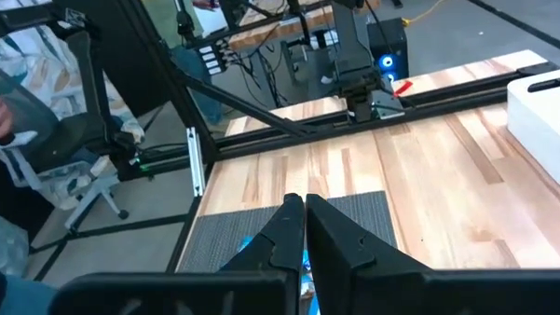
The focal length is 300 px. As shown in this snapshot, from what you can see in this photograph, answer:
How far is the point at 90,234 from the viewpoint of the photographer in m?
2.10

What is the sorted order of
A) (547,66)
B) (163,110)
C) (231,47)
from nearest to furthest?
(547,66)
(231,47)
(163,110)

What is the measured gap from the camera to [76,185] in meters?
2.34

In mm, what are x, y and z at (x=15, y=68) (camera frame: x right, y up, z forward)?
(-1896, 638, 2161)

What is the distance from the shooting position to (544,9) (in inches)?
102.04

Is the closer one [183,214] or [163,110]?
[183,214]

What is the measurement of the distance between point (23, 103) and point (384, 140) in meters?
2.43

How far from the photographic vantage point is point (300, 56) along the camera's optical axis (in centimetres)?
303.1

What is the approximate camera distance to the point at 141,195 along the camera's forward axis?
7.505 ft

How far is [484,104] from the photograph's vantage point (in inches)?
23.53

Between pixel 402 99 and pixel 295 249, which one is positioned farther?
pixel 402 99

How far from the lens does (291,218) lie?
0.08 metres

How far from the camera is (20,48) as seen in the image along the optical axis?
7.486 feet

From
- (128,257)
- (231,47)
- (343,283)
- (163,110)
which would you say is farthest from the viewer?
(163,110)

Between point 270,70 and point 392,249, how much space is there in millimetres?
1743

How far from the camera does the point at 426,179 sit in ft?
1.65

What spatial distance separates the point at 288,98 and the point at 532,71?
2.05 m

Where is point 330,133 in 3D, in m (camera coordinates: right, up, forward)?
(0.110, 0.052, 0.666)

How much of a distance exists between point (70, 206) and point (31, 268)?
0.55m

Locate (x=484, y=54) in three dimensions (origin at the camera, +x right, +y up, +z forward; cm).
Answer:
(159.4, 80.0, 233.5)

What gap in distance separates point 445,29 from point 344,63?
9.614 ft

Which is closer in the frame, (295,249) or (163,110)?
(295,249)

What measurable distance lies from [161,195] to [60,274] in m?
0.76
